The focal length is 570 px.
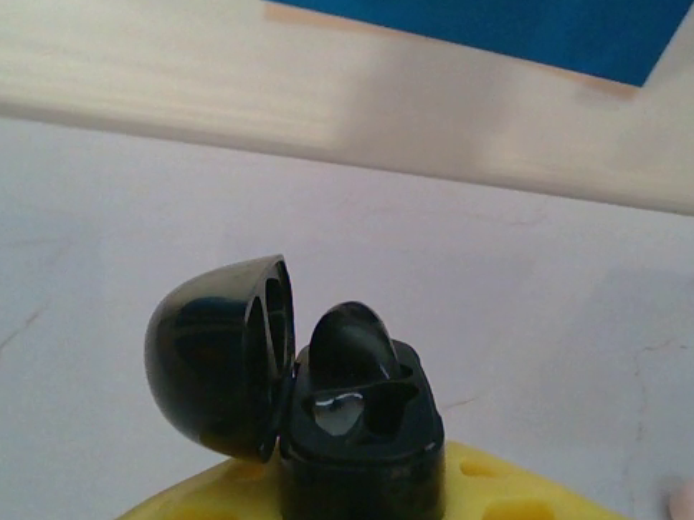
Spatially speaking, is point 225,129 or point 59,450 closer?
point 59,450

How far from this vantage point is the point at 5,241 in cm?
36.3

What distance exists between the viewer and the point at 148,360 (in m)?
0.067

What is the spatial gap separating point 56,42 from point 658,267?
1.962 ft

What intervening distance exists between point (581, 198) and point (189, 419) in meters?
0.703

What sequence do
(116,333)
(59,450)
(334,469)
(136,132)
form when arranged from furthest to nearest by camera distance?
(136,132) → (116,333) → (59,450) → (334,469)

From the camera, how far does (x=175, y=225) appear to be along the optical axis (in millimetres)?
421

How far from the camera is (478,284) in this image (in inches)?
18.22

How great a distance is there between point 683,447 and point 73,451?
1.241 ft

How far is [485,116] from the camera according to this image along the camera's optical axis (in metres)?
0.591

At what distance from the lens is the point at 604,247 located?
57.3cm

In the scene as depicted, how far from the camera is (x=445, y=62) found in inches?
21.41

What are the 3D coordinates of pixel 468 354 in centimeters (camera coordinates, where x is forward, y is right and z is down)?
(39.4, 8.5, 6.7)

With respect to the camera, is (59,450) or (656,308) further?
(656,308)

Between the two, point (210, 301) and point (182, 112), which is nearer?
point (210, 301)

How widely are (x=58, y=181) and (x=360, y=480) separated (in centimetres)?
43.3

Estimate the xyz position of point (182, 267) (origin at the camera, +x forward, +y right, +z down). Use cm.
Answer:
(38.7, -11.2, 0.5)

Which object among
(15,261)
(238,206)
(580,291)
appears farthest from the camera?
(580,291)

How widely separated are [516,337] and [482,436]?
106mm

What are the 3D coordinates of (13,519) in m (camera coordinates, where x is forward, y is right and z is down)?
(0.239, -0.142, 0.111)

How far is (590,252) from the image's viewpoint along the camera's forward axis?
0.554m

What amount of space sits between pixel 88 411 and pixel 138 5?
0.337m

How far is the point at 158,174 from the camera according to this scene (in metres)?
0.466
